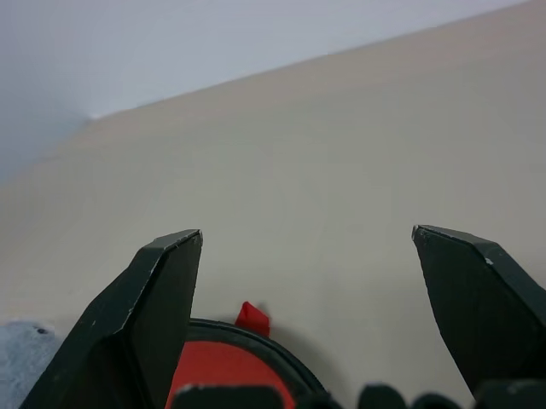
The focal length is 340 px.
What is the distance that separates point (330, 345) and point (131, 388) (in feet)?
0.483

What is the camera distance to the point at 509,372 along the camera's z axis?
64 mm

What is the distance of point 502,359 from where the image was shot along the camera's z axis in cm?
6.5

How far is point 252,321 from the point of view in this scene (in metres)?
0.211

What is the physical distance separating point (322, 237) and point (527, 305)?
0.191 m

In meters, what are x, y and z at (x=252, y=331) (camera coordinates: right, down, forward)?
(-0.010, 0.072, 0.189)

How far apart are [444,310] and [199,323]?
149 millimetres

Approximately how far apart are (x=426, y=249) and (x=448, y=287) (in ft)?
0.046

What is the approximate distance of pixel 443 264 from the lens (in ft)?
0.282

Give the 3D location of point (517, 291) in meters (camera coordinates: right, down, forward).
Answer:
(0.047, 0.017, 0.063)

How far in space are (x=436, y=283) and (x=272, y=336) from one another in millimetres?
137

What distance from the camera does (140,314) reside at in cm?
6.1

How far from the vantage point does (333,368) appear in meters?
0.178

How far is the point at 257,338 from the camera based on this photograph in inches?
7.30

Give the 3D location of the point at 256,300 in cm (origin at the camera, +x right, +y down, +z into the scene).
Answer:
(-0.9, 6.5, 22.8)

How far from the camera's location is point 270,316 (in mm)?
216

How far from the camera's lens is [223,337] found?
0.192 m

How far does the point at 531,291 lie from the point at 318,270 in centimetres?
16.9
